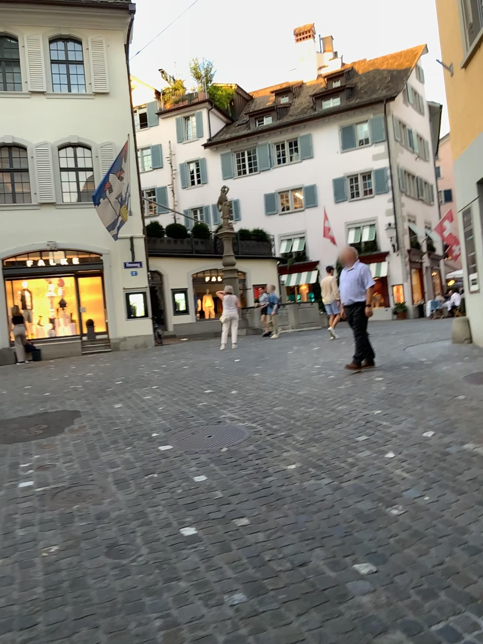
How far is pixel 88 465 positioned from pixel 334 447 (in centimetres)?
190

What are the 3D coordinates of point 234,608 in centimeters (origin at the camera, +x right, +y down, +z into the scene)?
(-3, 123, 225)

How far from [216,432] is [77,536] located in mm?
1978

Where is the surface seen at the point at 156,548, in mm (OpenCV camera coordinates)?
(-434, 1199, 2758)

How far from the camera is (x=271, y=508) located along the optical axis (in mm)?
3164

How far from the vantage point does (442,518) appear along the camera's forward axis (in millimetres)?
2916

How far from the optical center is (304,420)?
16.3 ft

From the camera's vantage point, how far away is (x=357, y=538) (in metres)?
2.76

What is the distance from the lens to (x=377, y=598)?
227 centimetres

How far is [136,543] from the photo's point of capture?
2.82m

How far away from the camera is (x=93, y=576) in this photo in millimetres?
2531

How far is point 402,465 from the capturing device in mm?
3688

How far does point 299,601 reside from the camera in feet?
7.50

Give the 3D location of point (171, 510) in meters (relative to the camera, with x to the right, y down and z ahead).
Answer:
(-0.41, 1.16, 3.19)
